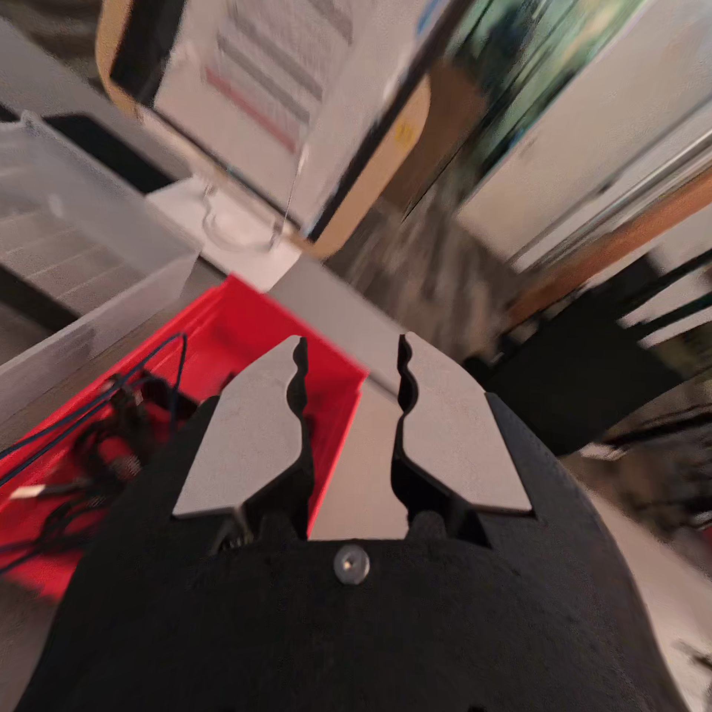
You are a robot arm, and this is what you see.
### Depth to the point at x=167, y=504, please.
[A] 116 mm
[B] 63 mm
[B] 63 mm

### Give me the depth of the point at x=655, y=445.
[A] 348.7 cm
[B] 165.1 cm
[A] 348.7 cm

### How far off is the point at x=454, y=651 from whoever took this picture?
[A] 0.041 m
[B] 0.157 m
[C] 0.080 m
[A] 0.041 m

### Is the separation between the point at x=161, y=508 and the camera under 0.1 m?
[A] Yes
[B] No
[A] Yes

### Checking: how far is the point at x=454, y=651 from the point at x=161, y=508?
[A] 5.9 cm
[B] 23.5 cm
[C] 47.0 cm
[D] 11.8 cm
[A] 5.9 cm

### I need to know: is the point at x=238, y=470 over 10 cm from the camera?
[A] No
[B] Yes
[A] No

